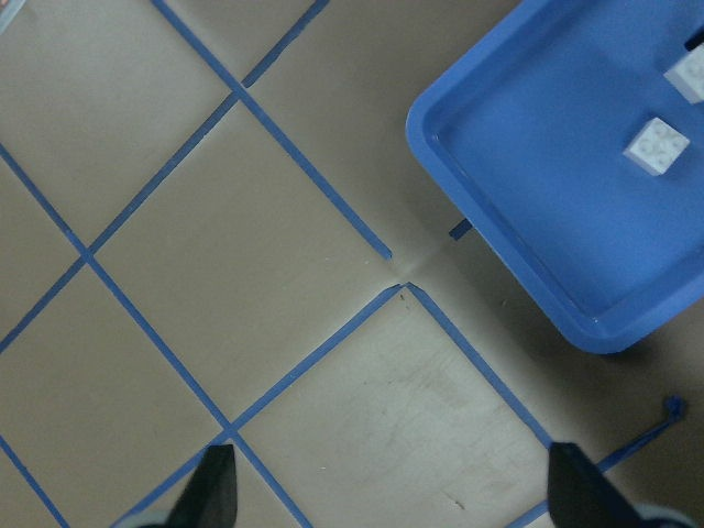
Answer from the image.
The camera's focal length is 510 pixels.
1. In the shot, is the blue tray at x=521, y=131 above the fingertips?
Yes
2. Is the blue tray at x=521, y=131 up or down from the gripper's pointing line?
Up
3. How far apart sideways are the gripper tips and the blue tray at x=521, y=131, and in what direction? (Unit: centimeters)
Right by 13.5 centimeters
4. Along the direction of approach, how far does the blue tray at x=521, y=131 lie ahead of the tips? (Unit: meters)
Roughly 0.306 meters
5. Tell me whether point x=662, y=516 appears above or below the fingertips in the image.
Below
